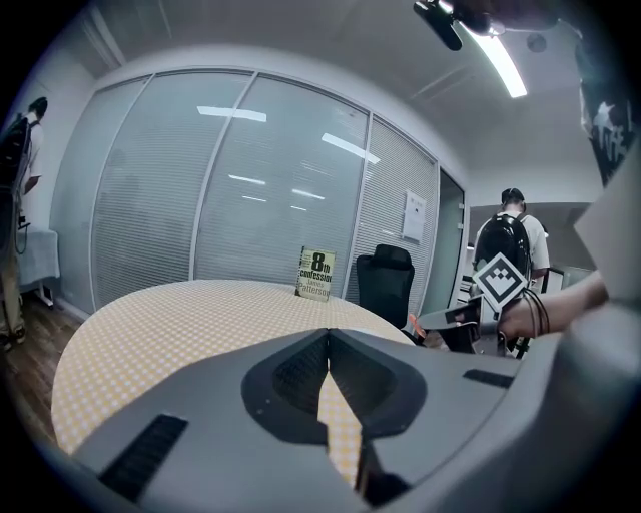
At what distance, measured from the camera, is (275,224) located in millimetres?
948

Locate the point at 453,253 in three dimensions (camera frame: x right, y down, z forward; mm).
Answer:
(2027, -41, 1934)

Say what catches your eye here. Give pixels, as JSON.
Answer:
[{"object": "backpack", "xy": [509, 246]}]

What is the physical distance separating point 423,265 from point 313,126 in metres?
1.703

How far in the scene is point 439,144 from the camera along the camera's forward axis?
1.475 meters

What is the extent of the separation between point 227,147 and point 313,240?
0.872 metres

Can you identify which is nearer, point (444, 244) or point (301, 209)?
point (301, 209)

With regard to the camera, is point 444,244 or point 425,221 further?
point 444,244

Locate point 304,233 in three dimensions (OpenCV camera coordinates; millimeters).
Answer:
(-123, -155, 1023)

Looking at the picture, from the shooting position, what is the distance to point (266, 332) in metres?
0.387

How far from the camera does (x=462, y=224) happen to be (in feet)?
6.074

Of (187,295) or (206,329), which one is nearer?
(206,329)

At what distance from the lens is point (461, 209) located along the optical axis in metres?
1.854

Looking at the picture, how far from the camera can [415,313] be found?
1.554 meters

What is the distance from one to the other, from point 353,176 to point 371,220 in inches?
15.13

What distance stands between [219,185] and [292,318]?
903 millimetres

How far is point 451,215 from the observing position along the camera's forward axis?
76.34 inches

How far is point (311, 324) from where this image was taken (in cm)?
48.4
